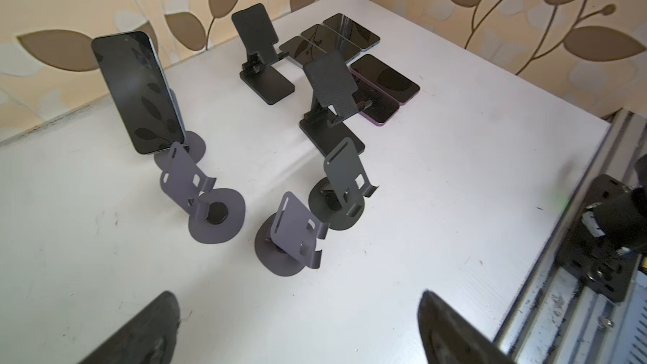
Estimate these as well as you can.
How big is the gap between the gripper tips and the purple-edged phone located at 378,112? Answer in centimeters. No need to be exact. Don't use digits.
forty-three centimetres
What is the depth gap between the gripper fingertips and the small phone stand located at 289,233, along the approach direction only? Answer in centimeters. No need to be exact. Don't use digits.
fifteen centimetres
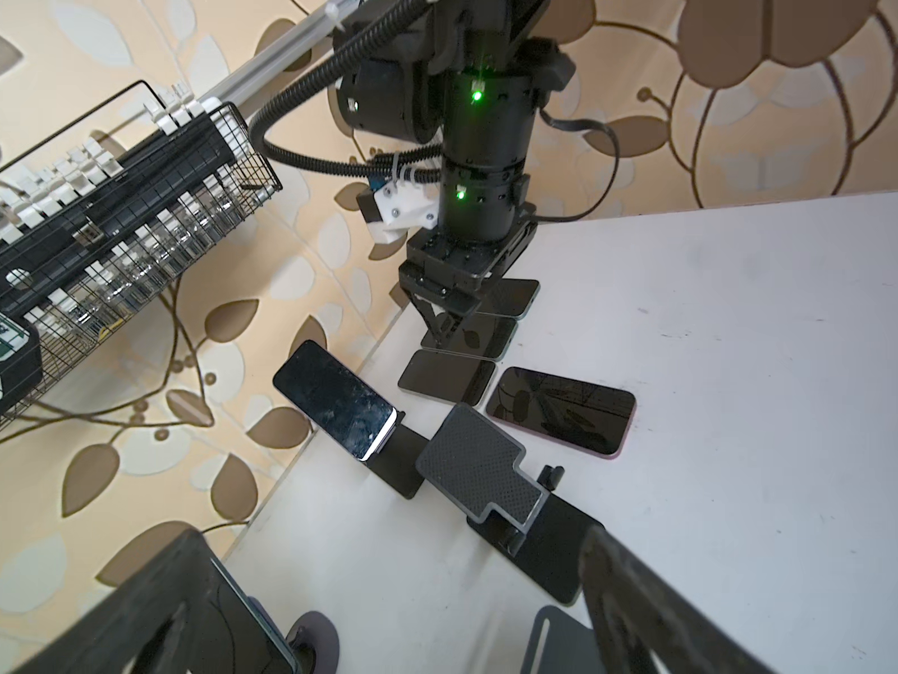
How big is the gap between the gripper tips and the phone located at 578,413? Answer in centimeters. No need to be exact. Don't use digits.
thirty-six centimetres
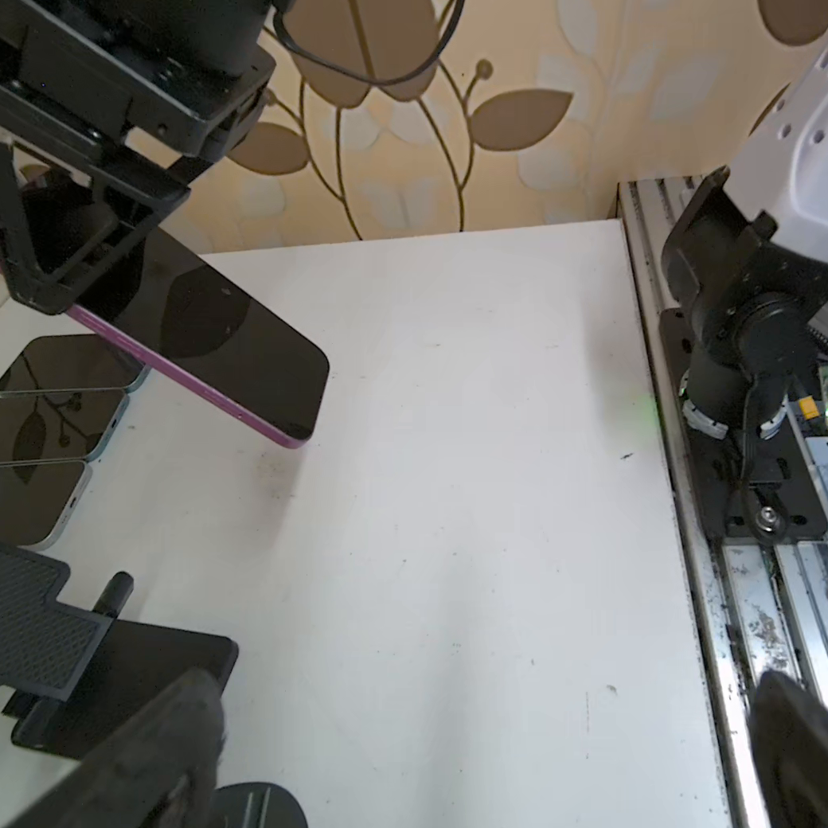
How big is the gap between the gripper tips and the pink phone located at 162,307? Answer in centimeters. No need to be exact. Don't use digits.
twenty-two centimetres
